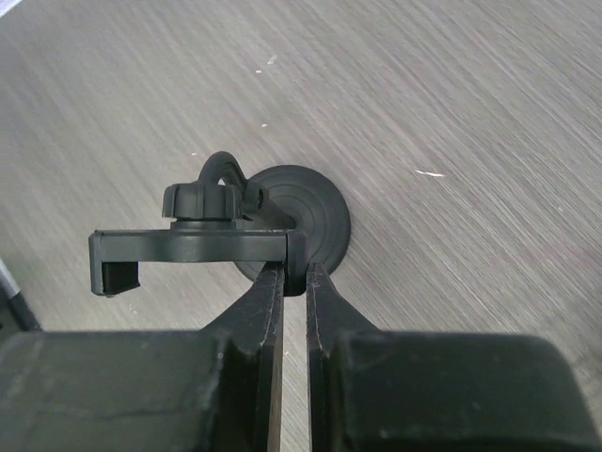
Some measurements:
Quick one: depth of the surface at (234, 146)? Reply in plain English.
I'd say 34.9 cm.
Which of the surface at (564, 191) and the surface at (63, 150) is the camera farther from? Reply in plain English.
I think the surface at (63, 150).
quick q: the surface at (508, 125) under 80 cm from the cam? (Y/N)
Y
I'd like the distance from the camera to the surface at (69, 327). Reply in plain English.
Approximately 34.4 cm.
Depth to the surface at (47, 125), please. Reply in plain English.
The camera is 37.4 cm from the surface at (47, 125).
